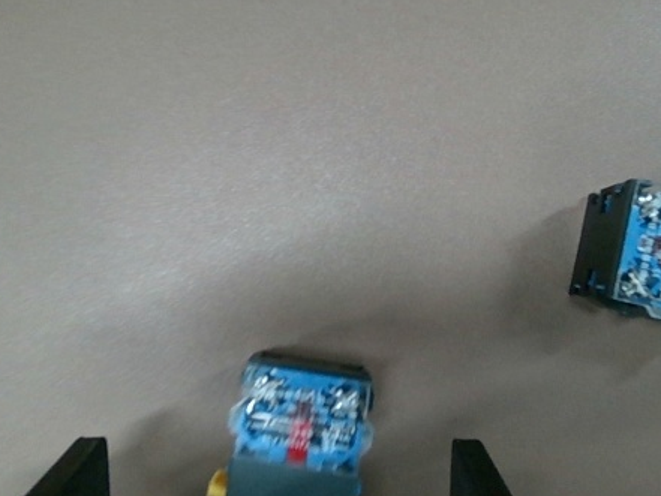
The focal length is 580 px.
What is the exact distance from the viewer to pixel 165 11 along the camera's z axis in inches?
7.00

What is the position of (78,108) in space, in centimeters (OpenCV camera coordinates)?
(-7.8, -4.3, 17.6)

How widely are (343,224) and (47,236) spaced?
91mm

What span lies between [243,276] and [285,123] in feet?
0.16

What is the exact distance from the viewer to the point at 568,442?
0.578 feet

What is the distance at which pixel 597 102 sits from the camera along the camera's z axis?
0.18m

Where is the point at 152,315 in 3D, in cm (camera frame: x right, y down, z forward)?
(-5.4, 2.0, 17.5)

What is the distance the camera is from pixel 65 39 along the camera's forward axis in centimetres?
17.7

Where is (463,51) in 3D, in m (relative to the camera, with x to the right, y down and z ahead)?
(0.041, -0.061, 0.180)

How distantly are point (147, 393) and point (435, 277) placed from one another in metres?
0.09

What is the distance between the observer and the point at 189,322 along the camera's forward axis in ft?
0.57

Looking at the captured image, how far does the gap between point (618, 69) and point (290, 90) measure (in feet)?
0.34

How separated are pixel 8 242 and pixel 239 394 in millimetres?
84

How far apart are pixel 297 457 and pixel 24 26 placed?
6.04 inches

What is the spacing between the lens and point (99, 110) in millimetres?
176

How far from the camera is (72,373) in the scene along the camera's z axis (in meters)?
0.17

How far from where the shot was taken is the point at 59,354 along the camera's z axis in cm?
17.3

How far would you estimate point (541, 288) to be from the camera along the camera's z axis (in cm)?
17.8
